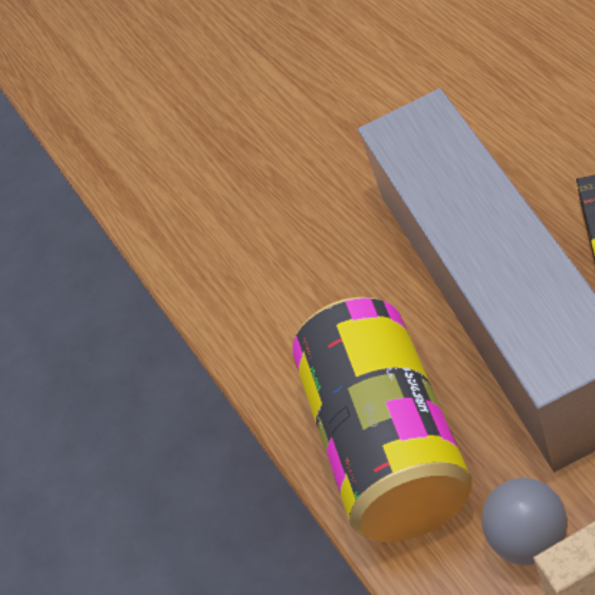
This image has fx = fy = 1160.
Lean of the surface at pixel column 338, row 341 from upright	83 degrees
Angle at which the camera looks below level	50 degrees
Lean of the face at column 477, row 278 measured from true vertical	90 degrees
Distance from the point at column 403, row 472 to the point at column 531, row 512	6.5 cm
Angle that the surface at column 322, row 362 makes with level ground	30 degrees
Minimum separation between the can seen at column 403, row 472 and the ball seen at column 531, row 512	1.0 cm
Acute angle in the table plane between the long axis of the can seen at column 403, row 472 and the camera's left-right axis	74 degrees
